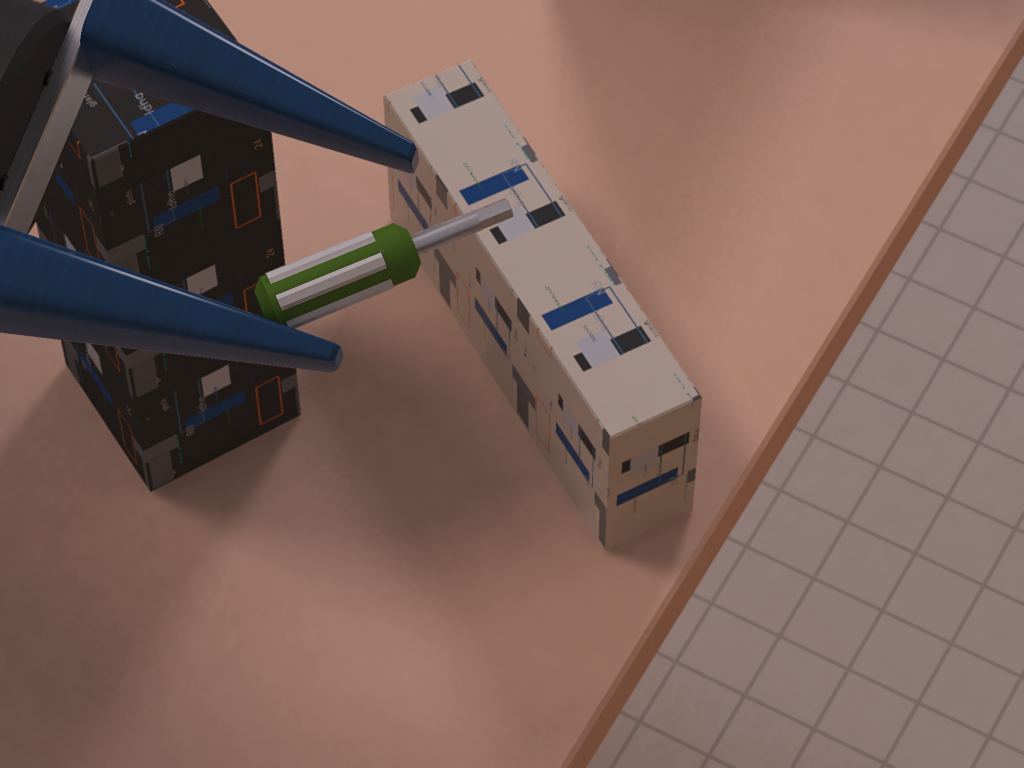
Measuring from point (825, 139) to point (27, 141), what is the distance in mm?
500

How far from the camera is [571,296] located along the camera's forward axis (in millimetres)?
1210

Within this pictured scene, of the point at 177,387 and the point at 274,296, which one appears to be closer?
the point at 274,296

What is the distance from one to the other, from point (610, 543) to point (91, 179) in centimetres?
26.5

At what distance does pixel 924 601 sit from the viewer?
205.7cm

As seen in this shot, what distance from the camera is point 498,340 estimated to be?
1257 millimetres

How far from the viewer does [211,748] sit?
3.926 feet

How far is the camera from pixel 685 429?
119.8 cm

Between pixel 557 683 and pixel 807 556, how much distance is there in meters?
0.882

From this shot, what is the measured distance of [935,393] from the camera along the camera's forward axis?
214.5 centimetres

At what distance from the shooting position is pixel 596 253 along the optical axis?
122.1 centimetres

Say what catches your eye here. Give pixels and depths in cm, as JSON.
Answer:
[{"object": "screwdriver", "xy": [361, 267], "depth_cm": 92.2}]

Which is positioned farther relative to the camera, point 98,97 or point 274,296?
point 98,97

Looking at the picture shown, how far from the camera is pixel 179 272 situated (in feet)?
3.802

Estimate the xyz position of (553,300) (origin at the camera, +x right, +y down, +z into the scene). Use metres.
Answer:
(0.015, -0.031, 1.209)

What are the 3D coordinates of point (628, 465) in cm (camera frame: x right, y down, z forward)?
(4.3, 3.0, 119.8)

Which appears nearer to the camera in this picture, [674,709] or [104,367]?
[104,367]

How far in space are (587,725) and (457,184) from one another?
0.212 meters
